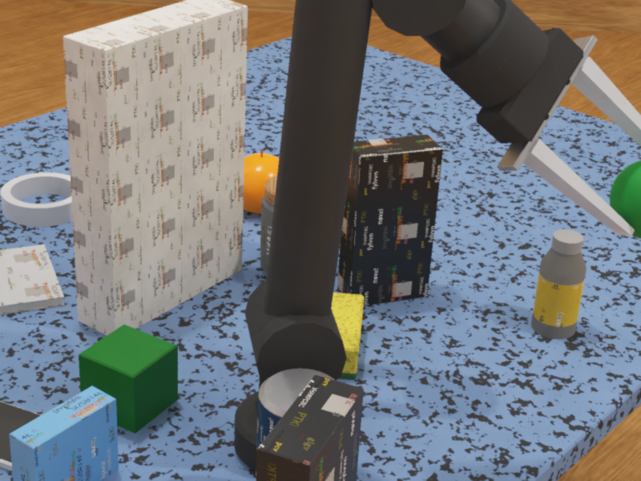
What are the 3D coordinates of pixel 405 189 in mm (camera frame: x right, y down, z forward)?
(86, -52, 1197)

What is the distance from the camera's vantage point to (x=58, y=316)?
1.20 metres

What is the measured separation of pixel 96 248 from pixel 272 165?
0.32 meters

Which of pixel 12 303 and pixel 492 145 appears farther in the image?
pixel 492 145

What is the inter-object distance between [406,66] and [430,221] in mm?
744

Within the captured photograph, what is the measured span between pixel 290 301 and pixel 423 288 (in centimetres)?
35.8

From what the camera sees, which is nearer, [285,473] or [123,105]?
[285,473]

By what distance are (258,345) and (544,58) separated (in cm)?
31.3

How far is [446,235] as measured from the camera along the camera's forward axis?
4.597 ft

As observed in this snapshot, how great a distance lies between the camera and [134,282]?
1159mm

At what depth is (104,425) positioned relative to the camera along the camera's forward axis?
37.65 inches

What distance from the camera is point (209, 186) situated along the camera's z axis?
1.21 metres

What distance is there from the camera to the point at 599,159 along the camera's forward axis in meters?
1.62

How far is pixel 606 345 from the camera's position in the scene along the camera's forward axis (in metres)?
1.20

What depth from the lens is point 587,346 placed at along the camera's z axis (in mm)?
1199

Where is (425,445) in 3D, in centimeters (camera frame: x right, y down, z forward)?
(9.2, 18.1, 104.2)
